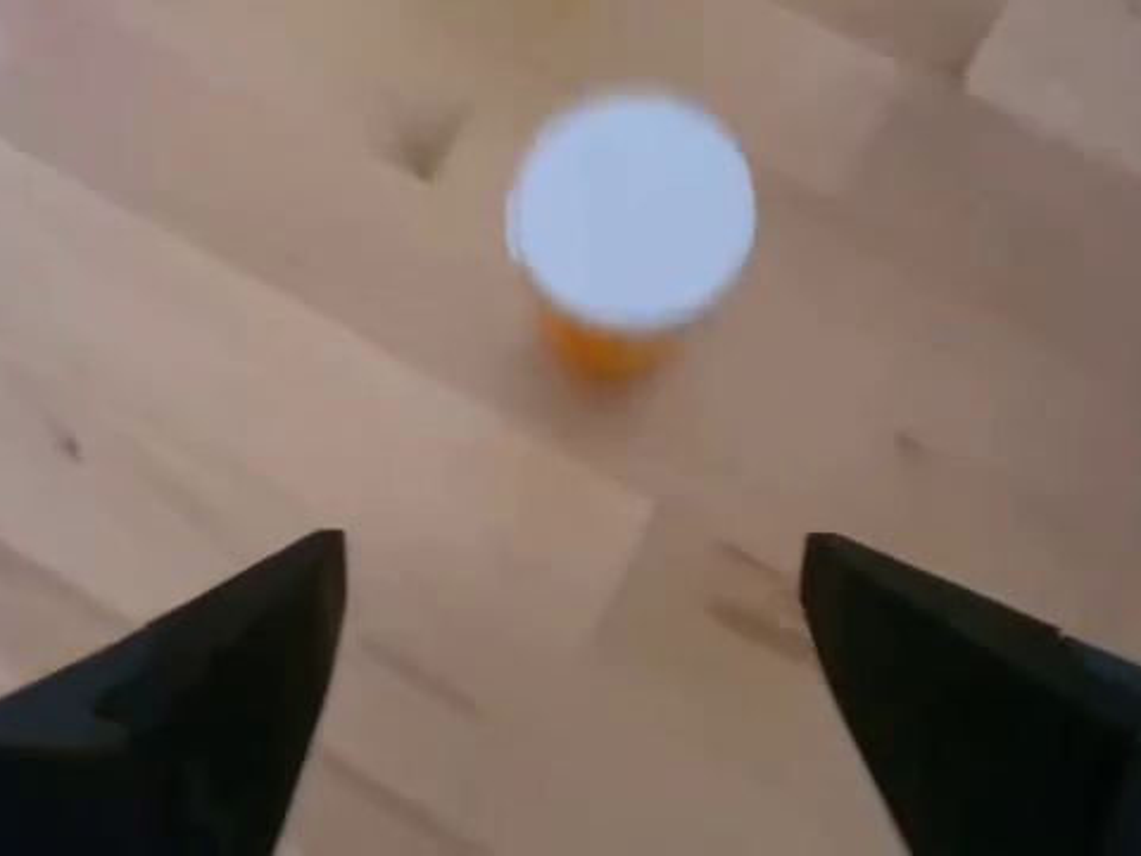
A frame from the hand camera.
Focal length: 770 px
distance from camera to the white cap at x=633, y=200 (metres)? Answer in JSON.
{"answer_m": 0.138}

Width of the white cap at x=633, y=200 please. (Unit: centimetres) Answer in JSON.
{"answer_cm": 4.4}

